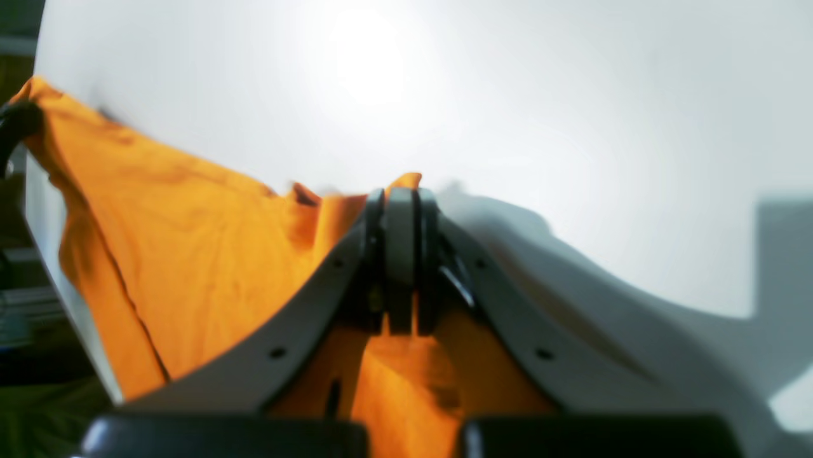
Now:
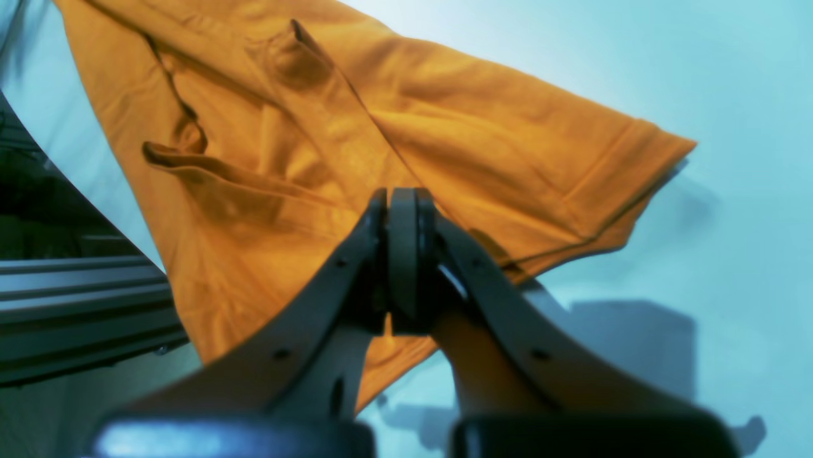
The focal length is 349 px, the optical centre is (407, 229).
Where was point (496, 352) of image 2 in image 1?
on the gripper
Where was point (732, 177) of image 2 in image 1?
out of view
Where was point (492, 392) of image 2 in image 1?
on the gripper
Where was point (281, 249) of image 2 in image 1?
out of view
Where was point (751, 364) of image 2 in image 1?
out of view
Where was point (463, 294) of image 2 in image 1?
on the gripper
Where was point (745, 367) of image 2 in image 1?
out of view
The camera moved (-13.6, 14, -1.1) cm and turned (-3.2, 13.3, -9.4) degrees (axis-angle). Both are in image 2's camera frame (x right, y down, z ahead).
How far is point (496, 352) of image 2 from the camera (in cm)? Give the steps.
Match in image 1: it moves with the camera, so can't triangulate
Depth ≈ 6.3 cm
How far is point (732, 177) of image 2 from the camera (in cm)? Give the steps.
Match in image 1: out of view, so can't triangulate
Depth ≈ 16.4 cm
